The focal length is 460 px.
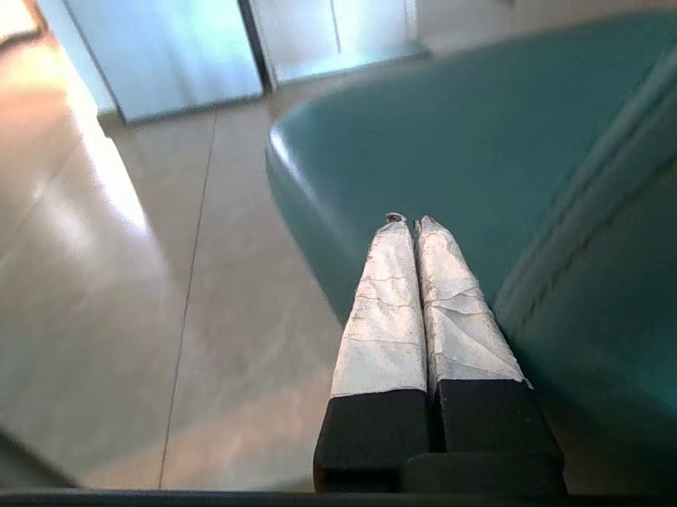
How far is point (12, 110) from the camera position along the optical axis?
2.47m

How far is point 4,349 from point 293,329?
2.263 feet

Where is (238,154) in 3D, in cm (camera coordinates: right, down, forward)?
(-35.6, -36.0, 170.5)

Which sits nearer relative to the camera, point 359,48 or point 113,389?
point 113,389

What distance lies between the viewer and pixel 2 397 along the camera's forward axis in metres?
1.01

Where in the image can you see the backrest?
(660,246)

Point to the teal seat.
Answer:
(455, 134)

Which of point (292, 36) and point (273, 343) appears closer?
point (273, 343)

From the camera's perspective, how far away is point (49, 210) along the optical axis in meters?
1.61

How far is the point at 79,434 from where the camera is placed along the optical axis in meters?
0.91

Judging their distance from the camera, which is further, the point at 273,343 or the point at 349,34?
the point at 349,34

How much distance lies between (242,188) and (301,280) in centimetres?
52.1

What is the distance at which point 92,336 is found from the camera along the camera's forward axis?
3.620ft

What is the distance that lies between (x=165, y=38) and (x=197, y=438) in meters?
1.63

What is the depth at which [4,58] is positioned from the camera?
339.2cm

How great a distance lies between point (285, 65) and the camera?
6.827ft

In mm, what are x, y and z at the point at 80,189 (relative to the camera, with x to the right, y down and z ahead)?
(-901, -224, 1681)

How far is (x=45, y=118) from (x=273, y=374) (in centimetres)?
207.0

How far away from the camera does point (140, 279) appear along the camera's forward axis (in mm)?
1238
